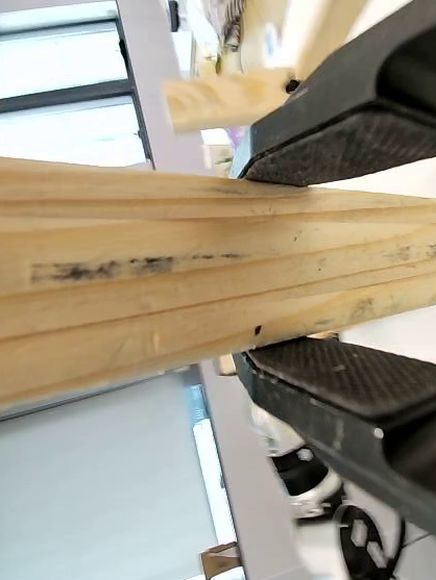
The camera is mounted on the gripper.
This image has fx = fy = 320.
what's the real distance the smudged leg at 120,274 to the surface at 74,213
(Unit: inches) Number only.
0.6
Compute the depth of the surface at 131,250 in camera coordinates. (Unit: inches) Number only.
2.5
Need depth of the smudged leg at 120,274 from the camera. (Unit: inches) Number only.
2.4
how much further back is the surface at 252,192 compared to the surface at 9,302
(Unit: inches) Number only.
0.8
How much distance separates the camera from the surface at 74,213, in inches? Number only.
2.4
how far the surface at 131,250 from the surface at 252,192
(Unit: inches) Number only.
1.3
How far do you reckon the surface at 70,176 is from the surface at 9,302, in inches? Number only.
1.0
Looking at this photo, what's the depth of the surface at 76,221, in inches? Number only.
2.4
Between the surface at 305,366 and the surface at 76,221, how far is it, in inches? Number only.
2.2
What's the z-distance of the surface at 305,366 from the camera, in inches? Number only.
2.8
